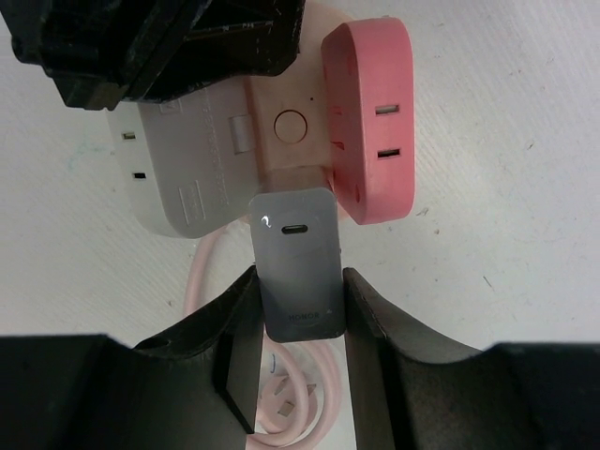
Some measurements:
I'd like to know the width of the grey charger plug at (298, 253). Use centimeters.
2.8
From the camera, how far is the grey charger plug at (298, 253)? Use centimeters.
12.2
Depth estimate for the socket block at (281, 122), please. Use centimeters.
18.5
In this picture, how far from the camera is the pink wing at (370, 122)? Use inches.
4.3
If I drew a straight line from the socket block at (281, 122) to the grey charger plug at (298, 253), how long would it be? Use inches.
3.5
